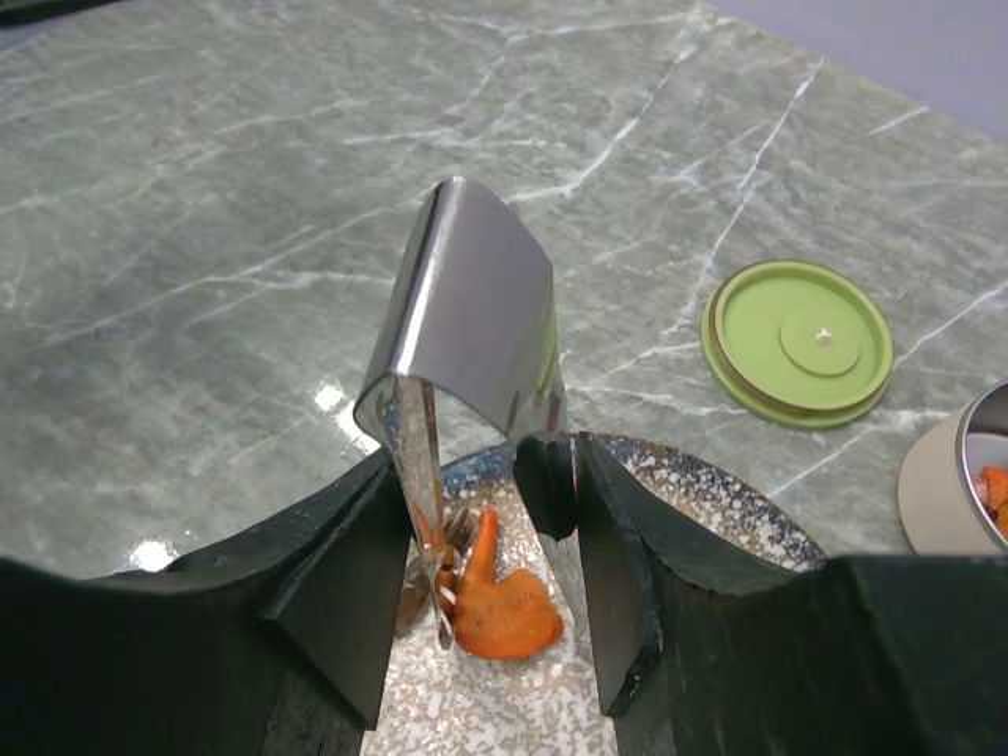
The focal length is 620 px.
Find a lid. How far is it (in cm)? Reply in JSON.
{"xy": [796, 339], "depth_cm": 37.1}
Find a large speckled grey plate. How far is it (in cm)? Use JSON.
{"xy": [452, 701], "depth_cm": 28.3}
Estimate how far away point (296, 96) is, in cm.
49.9
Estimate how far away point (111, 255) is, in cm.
42.2
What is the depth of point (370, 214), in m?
0.437
